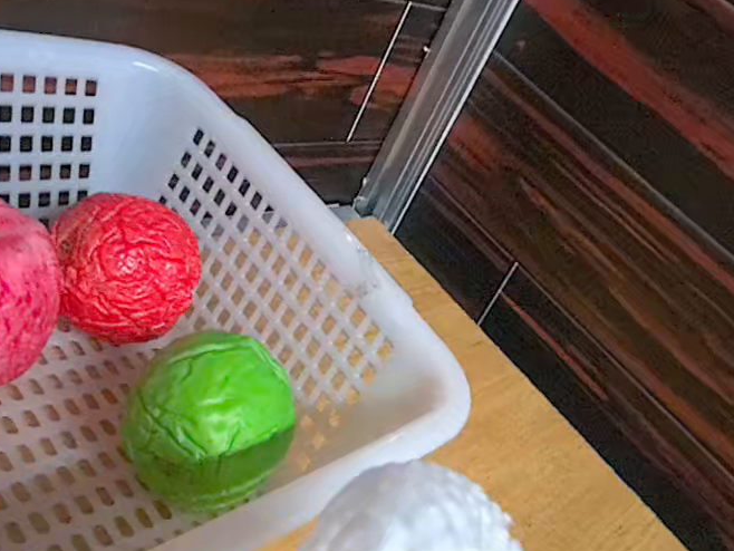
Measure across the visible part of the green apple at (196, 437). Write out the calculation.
Physical size ≈ 7.1 cm
Edges: (153, 493), (266, 348)
Apparent size = √((266 - 153)² + (493 - 348)²) = 184 px
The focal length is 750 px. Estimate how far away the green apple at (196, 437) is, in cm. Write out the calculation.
Distance from the camera = focal length × physical size / apparent size = 750 × 7.1 / 184 = 28.9 cm
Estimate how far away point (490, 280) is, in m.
0.616
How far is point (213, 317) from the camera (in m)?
0.387
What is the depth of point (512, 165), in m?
0.586
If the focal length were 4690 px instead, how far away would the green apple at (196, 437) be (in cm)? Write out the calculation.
Distance from the camera = focal length × physical size / apparent size = 4690 × 7.1 / 184 = 181.0 cm
